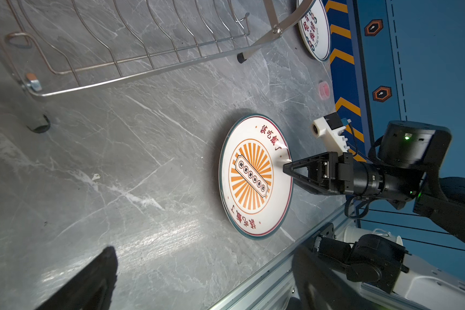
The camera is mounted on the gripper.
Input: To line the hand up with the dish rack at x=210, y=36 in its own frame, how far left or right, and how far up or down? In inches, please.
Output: Right by 0.4 inches, up by 4.6 inches.
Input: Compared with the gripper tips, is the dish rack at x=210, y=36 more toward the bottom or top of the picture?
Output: Top.
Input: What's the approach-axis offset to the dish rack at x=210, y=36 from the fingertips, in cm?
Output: 28.4 centimetres.
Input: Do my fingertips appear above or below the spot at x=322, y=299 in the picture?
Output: Above.
